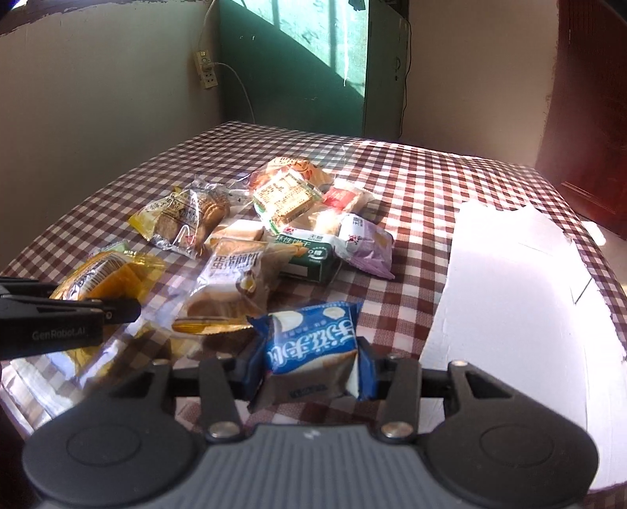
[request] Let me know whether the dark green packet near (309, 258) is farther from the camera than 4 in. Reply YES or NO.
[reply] YES.
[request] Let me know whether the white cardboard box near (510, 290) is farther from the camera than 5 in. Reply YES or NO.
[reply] YES.
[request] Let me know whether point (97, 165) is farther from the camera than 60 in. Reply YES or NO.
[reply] NO.
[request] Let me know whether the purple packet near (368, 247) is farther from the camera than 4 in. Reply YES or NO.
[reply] YES.
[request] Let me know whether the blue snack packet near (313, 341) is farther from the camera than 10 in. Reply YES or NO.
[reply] NO.
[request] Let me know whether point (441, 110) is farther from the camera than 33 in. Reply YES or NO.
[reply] YES.
